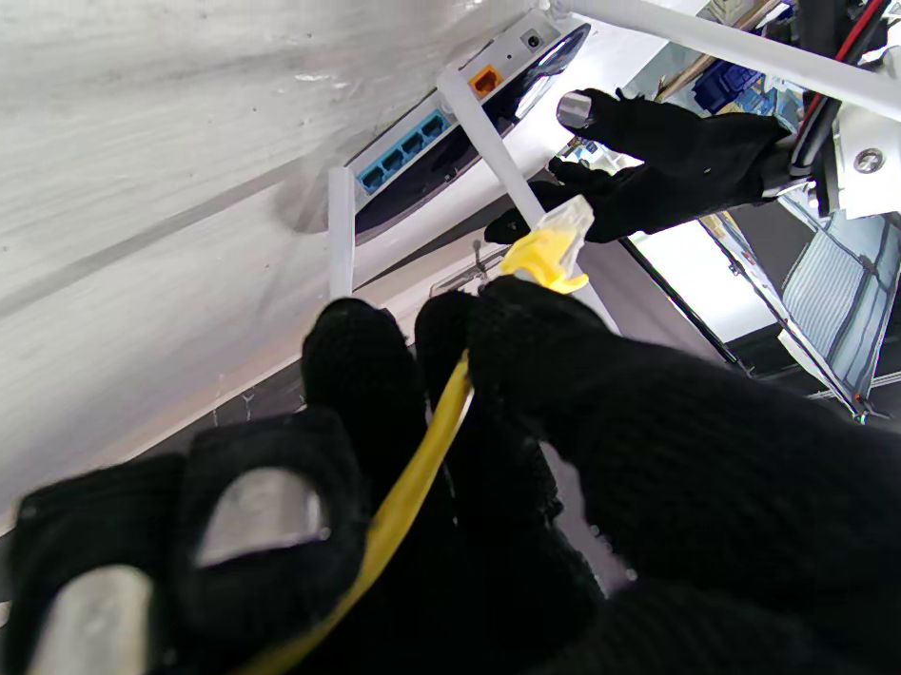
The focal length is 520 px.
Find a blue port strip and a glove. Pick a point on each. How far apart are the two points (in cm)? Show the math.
Blue port strip: pixel (378, 173), depth ~ 29.6 cm
Glove: pixel (703, 154), depth ~ 26.2 cm
Offset in the image plane ~ 16.9 cm
Depth offset = 29.6 - 26.2 = 3.4 cm
Distance = sqrt(offset in the image plane**2 + depth offset**2) = sqrt(16.9**2 + 3.4**2) = 17.2 cm
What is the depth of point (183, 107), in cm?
16.5
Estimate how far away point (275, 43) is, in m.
0.17
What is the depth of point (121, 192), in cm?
18.0
